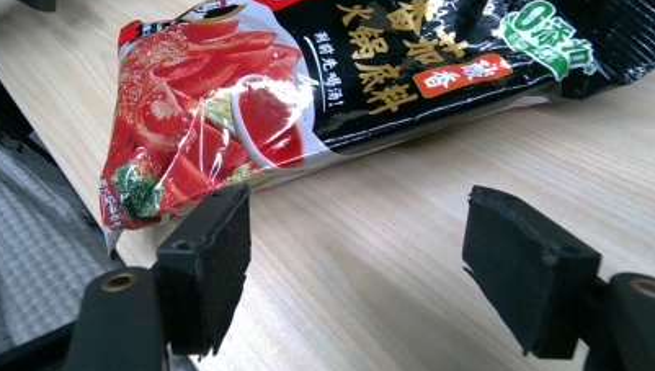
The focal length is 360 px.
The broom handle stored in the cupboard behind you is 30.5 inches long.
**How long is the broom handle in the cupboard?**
30.5 inches

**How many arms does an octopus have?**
Eight arms

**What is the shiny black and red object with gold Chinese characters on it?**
It is a packet of tomato hot pot soup base.

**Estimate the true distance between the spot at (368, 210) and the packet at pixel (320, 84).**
Looks like 55 millimeters.

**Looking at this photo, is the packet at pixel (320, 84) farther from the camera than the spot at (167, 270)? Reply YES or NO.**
YES

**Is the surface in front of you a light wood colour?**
Yes, the surface has a light wood-grain look.

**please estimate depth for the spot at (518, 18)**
The depth is 139 millimeters.

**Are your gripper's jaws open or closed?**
Open

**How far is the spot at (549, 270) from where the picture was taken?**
Its depth is about 67 millimeters.

